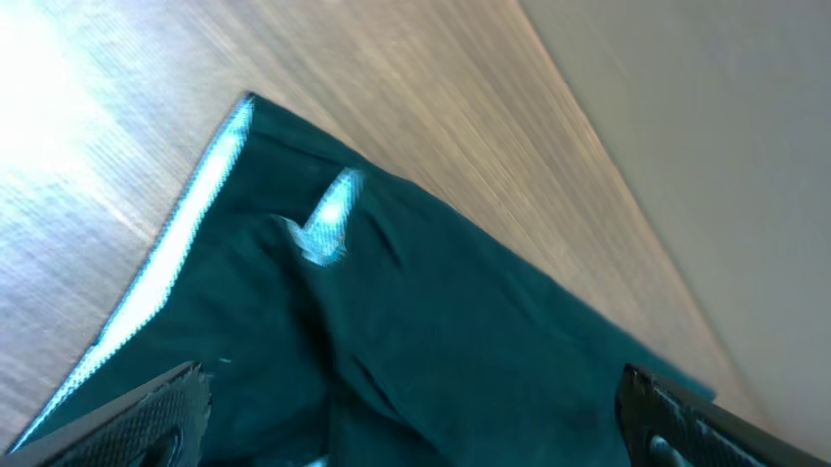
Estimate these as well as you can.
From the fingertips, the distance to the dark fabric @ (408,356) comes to 18.7 cm.
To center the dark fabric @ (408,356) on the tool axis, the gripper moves 0.4 cm to the left and 12.1 cm down.
